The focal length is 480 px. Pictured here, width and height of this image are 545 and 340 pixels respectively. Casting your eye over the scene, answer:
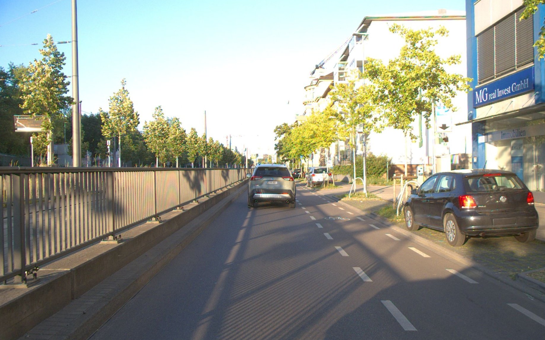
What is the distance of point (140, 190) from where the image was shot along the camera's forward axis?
26.4 feet

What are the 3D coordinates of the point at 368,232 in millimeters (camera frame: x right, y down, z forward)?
(2336, 1440, 11564)

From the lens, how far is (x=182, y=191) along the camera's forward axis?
39.1ft

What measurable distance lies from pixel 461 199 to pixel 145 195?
19.5 feet

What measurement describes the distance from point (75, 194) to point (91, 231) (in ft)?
2.05

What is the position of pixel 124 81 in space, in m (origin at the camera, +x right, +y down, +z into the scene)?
(-9.21, -5.28, 29.84)

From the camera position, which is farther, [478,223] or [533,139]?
[533,139]

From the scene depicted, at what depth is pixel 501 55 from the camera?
58.1 feet

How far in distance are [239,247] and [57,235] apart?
14.8ft

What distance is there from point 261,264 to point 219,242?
2.40m

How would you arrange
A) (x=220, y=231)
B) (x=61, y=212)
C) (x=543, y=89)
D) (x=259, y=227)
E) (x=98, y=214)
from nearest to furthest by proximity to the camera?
(x=61, y=212)
(x=98, y=214)
(x=220, y=231)
(x=259, y=227)
(x=543, y=89)

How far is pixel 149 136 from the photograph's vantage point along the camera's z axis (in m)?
40.4

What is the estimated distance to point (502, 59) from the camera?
58.2ft

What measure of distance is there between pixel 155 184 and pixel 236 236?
2.34 m

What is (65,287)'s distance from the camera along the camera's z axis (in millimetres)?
4698

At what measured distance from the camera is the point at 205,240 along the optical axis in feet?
32.8

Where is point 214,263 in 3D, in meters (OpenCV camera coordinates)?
(-0.93, 1.42, 7.66)

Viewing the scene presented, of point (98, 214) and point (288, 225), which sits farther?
point (288, 225)

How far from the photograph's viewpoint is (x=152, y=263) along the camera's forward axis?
6864mm

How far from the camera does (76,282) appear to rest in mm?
4917

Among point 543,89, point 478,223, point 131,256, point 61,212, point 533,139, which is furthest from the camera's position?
point 533,139

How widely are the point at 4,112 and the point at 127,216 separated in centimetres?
6173
